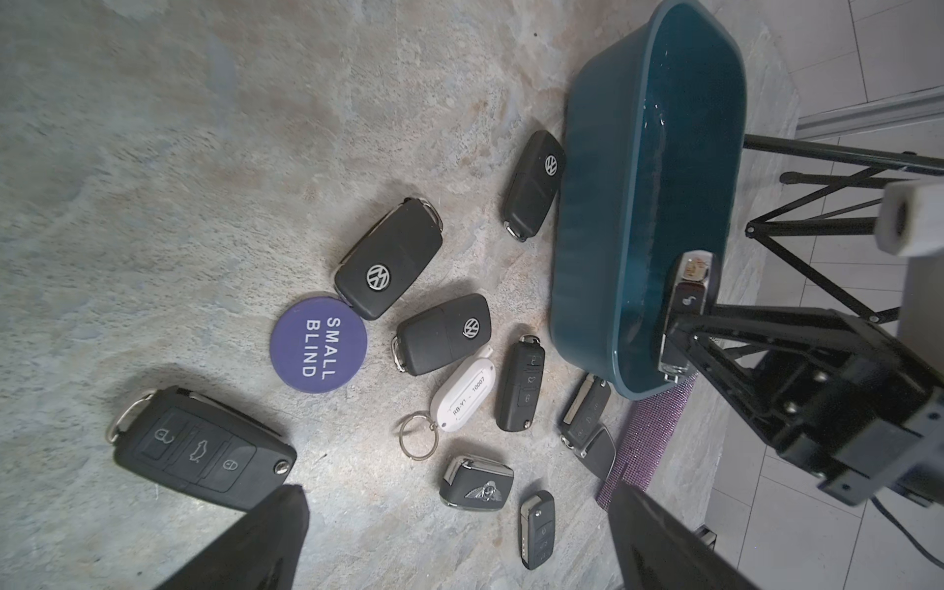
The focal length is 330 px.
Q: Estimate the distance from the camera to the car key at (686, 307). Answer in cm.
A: 23.7 cm.
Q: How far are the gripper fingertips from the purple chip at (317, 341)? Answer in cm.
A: 10.7 cm.
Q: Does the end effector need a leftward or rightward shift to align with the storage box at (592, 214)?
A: Right.
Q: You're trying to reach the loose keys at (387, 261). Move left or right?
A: Left.
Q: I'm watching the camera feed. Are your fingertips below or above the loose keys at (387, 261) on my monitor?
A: Below.
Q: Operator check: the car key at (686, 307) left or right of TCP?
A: Right.
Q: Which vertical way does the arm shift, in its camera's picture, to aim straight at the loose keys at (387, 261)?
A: Up.
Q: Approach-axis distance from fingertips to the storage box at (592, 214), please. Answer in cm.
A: 16.4 cm.
